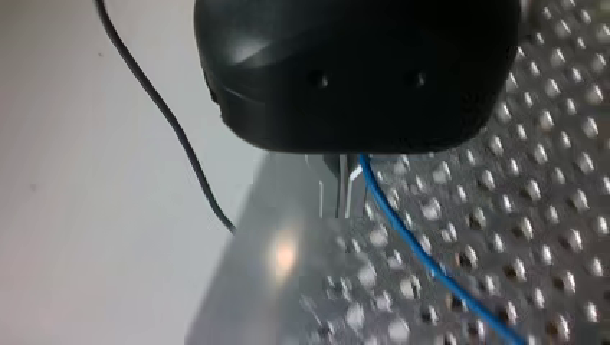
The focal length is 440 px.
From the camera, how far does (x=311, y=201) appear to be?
0.733 feet

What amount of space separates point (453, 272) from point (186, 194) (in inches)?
5.86

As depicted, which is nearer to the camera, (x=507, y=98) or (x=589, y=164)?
(x=589, y=164)

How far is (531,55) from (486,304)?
134mm

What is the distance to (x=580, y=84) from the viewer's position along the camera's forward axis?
22.1 cm

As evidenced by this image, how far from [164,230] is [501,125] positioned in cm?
18.7

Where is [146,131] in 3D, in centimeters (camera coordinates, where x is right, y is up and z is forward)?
(-10.3, 3.4, 27.5)

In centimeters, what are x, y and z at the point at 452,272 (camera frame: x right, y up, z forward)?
(6.4, -3.9, 19.7)

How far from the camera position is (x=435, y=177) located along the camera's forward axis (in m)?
0.216

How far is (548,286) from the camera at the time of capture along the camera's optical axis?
0.186 meters

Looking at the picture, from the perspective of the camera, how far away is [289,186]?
228mm

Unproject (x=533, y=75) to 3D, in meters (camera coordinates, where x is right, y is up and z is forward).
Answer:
(0.116, 0.057, 0.227)

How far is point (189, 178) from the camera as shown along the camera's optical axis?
0.830 feet

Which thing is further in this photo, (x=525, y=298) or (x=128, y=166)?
(x=128, y=166)

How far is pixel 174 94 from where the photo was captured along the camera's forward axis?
28.0cm

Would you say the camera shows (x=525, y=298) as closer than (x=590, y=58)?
Yes

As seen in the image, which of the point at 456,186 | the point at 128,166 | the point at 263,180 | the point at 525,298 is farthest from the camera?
the point at 128,166

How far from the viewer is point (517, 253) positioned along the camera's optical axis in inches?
7.64

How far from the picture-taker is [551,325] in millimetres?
182

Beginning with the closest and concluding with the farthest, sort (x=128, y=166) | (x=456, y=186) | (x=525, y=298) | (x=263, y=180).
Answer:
(x=525, y=298) → (x=456, y=186) → (x=263, y=180) → (x=128, y=166)

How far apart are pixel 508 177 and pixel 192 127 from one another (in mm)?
179

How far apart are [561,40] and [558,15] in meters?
0.017
